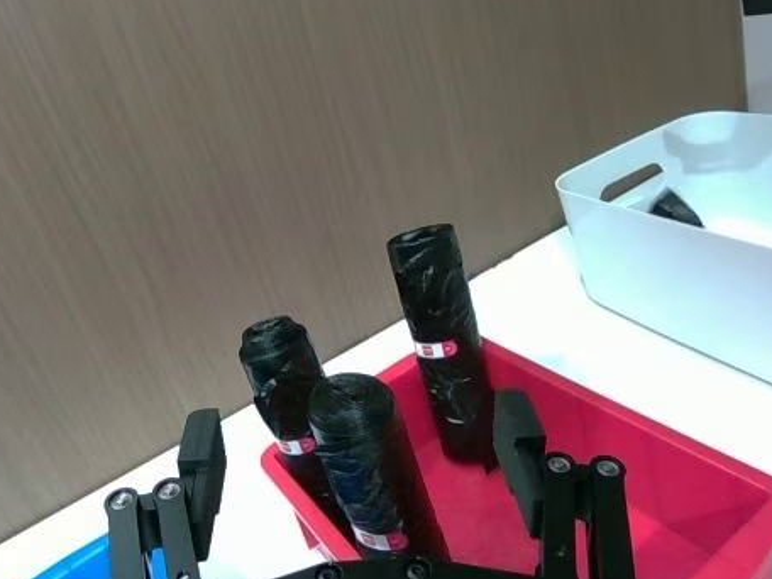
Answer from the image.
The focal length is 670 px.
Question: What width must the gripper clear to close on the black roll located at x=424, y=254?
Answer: ~4.3 cm

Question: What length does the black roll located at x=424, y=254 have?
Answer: ~16.2 cm

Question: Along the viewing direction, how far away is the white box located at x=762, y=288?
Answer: ~41.1 cm

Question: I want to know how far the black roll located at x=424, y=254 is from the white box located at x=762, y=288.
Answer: ~21.1 cm

